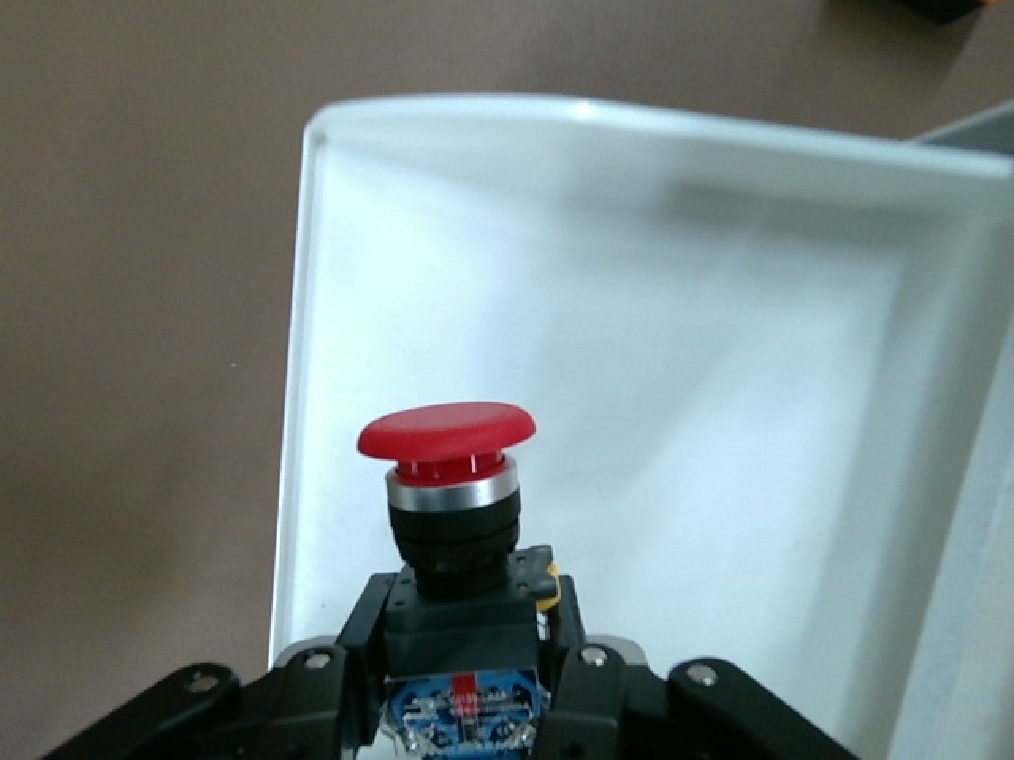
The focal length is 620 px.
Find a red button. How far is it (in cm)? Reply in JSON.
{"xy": [441, 444], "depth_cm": 12.8}
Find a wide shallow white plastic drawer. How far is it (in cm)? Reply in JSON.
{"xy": [745, 320], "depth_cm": 24.7}
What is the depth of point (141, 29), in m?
0.331
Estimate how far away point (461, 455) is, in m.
0.129
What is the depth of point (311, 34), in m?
0.333
